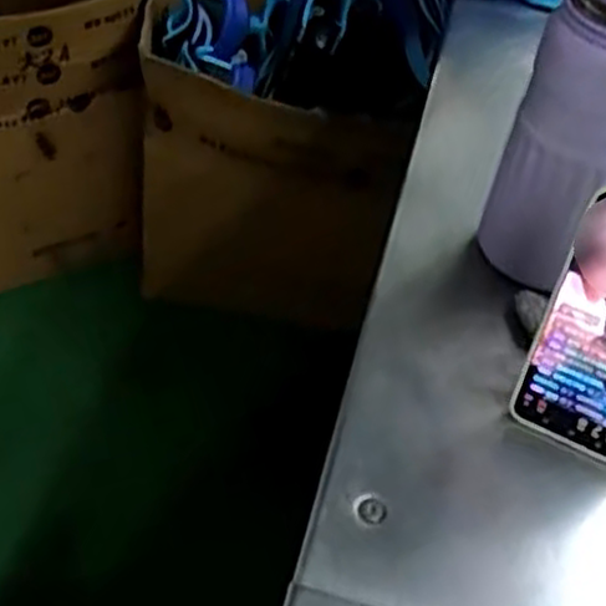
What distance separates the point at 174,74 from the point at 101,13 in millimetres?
154

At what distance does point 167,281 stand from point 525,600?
1.081m

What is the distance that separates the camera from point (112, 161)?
1.441 meters

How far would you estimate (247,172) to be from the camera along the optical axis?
1.290m

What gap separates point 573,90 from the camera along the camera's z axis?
55.2 cm

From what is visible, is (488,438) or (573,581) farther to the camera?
(488,438)

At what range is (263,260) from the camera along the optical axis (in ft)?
4.580

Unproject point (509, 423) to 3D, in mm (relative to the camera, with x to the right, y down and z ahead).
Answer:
(125, 71, 571)

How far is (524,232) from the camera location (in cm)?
61.4

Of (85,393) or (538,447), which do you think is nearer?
(538,447)

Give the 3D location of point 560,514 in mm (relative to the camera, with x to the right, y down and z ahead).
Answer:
(143, 116, 534)

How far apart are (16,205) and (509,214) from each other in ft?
3.386

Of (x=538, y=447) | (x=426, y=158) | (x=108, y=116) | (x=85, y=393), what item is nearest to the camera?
(x=538, y=447)

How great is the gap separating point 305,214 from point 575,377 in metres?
0.799

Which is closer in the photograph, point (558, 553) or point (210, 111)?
point (558, 553)

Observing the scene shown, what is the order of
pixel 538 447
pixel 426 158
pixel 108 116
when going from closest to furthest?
pixel 538 447 < pixel 426 158 < pixel 108 116

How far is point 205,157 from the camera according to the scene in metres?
1.304

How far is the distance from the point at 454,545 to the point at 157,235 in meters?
1.032

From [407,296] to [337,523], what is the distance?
182 mm

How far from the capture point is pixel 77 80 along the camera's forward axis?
4.226 feet

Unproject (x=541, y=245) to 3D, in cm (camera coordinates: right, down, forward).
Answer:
(15.8, -3.9, 60.7)

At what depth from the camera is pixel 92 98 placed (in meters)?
1.328

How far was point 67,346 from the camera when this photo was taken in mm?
1535
